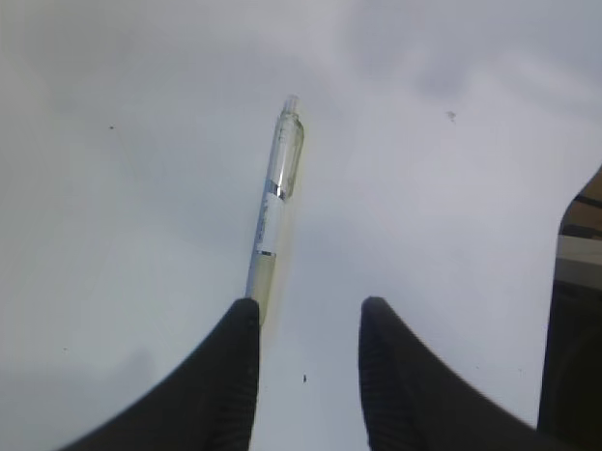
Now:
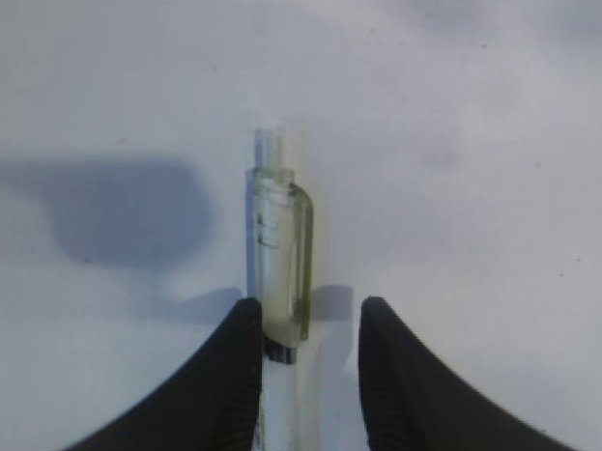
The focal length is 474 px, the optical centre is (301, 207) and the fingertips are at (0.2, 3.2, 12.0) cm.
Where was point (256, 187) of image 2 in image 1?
[282, 118]
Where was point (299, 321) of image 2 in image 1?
[289, 186]
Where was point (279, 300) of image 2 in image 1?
[284, 166]
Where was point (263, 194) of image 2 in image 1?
[284, 120]
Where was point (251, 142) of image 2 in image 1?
[282, 99]
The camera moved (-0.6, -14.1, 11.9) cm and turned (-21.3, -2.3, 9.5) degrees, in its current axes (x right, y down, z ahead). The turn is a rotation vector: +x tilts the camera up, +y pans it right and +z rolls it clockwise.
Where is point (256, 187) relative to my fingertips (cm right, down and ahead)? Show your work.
Same point in image 1: (282, 118)
Lens distortion: small
With the camera's turn undone = (282, 118) rotated by (21.3, 2.3, -9.5) degrees = (267, -83)
Parallax in y = -83 - 187 = -270 px
Pixels from centre = -83 - 207 = -290 px
Depth = (focal length * move down - pixels from centre * move ahead) / parallax = (474 * (-14.1) - (-290) * 11.9) / (-270) = (-6683.4 - (-3451)) / (-270) = -3232.4 / (-270) = 12.0 cm
Right of the camera = (x - centre x) * depth / focal length = (256 - 301) * 12.0 / 474 = -1.1 cm
Down from the camera = (y - centre y) * depth / focal length = (187 - 207) * 12.0 / 474 = -0.5 cm
From the fingertips = (right, down, depth) - fingertips = (-1.1, -0.5, 12.0) - (0.2, 3.2, 12.0) = (-1.3, -3.7, 0.0) cm
Between the fingers? no
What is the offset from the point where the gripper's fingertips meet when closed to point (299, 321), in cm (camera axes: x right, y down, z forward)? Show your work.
Same point in image 1: (289, 186)
Lens distortion: small
With the camera's turn undone = (289, 186) rotated by (21.3, 2.3, -9.5) degrees = (289, -1)
Parallax in y = -1 - 321 = -322 px
Pixels from centre = -1 - 207 = -208 px
Depth = (focal length * move down - pixels from centre * move ahead) / parallax = (474 * (-14.1) - (-208) * 11.9) / (-322) = (-6683.4 - (-2475.2)) / (-322) = -4208.2 / (-322) = 13.1 cm
Right of the camera = (x - centre x) * depth / focal length = (299 - 301) * 13.1 / 474 = -0.1 cm
Down from the camera = (y - centre y) * depth / focal length = (321 - 207) * 13.1 / 474 = 3.2 cm
From the fingertips = (right, down, depth) - fingertips = (-0.1, 3.2, 13.1) - (0.2, 3.2, 12.0) = (-0.3, 0.0, 1.1) cm
Between the fingers? maybe
